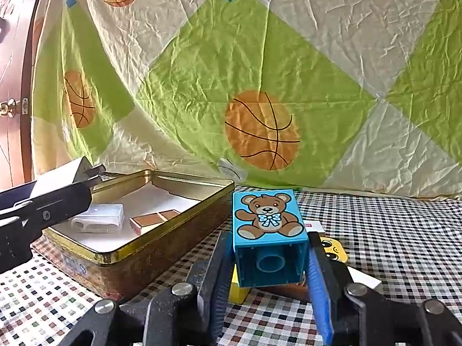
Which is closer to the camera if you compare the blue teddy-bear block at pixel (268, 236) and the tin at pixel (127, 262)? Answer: The blue teddy-bear block
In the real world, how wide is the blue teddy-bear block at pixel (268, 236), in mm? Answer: Approx. 31mm
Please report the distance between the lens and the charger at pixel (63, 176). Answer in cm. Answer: Approx. 13.7cm
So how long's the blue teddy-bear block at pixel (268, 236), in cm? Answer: Approx. 4.7cm
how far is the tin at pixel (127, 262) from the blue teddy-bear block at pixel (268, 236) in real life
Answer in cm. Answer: Approx. 15.9cm
